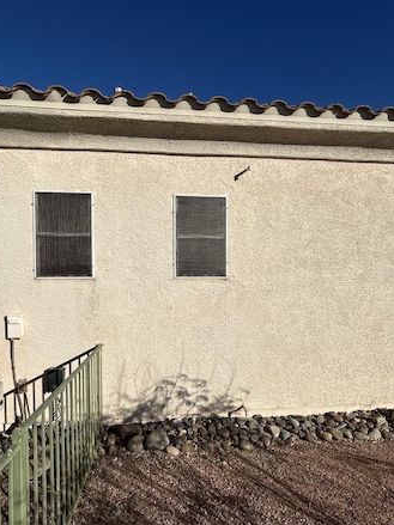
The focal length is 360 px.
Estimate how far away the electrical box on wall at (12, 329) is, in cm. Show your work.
Edge pixels: (14, 314), (14, 340)
Physical span ≈ 30.1 cm
Apparent span = 340 − 314 = 26 px
Distance = focal length × physical span ÷ apparent span = 360 × 30.1 ÷ 26 = 416.8 cm
